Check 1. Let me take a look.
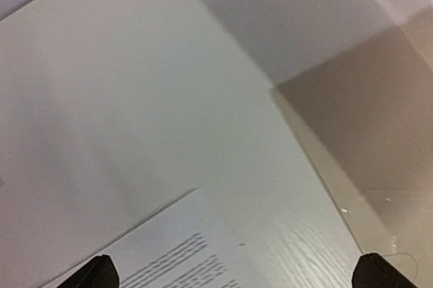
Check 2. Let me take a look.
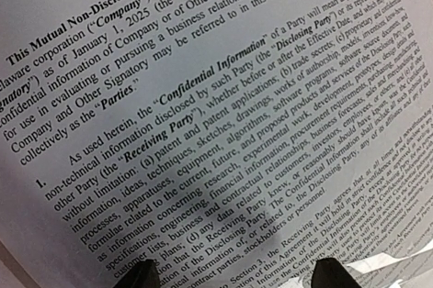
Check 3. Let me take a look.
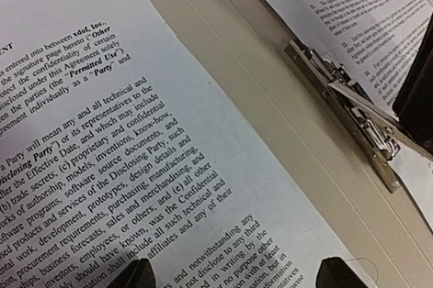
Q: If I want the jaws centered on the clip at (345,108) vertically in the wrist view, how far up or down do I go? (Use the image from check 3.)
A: Up 0.9 inches
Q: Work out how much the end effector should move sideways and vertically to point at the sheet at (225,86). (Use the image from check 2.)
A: Left 0.1 inches, up 2.1 inches
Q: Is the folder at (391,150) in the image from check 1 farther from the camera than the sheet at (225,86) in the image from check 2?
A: Yep
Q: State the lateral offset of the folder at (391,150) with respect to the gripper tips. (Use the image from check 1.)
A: Right 7.1 inches
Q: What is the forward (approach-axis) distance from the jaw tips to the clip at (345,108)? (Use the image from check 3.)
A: 3.3 inches
